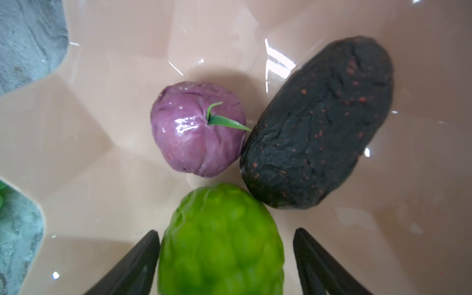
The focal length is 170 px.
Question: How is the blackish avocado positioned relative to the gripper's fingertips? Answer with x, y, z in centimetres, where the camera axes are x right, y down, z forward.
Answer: (4.4, -6.1, -2.2)

